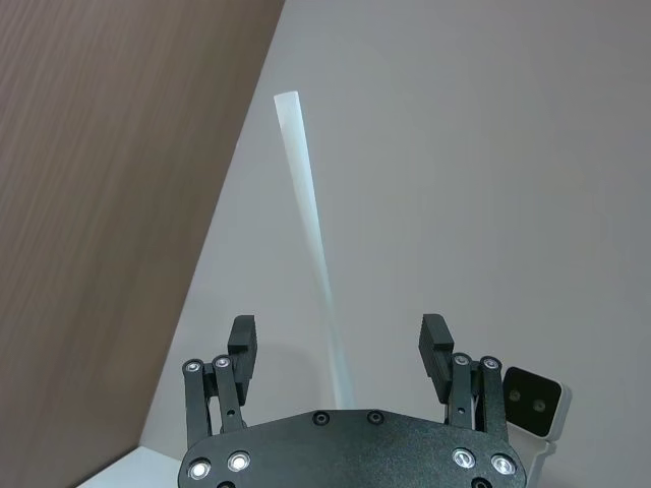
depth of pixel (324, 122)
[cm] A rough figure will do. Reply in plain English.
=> The range from the camera to pixel (324, 122) is 73 centimeters.
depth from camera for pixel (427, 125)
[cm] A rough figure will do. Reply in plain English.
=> The depth of pixel (427, 125) is 70 centimeters.
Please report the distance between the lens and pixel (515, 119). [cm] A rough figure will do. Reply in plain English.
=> The z-distance from the camera to pixel (515, 119) is 67 centimeters.
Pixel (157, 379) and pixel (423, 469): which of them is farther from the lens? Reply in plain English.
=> Between pixel (157, 379) and pixel (423, 469), the more distant from the lens is pixel (157, 379).
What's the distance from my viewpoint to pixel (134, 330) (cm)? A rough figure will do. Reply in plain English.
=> The range from the camera to pixel (134, 330) is 61 centimeters.
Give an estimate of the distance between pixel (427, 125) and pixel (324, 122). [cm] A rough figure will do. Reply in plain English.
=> The distance of pixel (427, 125) from pixel (324, 122) is about 18 centimeters.
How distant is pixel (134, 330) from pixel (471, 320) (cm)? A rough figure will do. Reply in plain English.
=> Pixel (471, 320) and pixel (134, 330) sit about 53 centimeters from each other.
